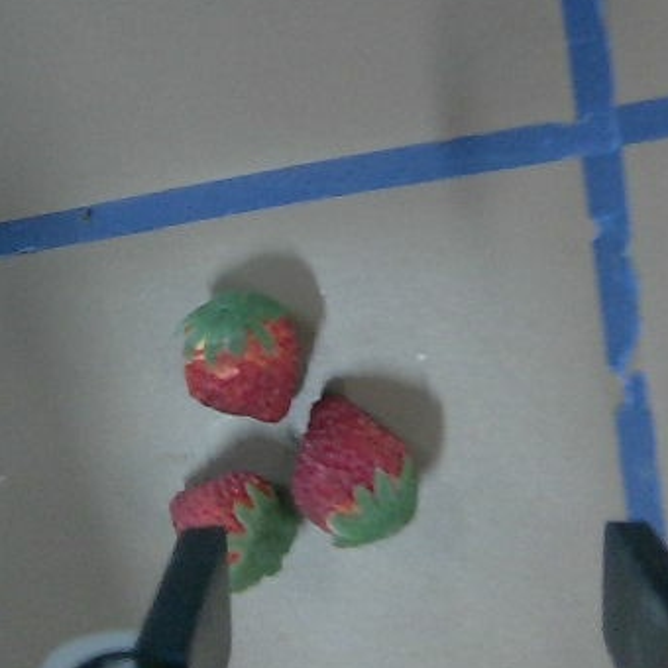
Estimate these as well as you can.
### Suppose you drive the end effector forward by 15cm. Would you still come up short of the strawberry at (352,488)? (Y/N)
N

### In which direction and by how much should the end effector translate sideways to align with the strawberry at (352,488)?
left by 1.1cm

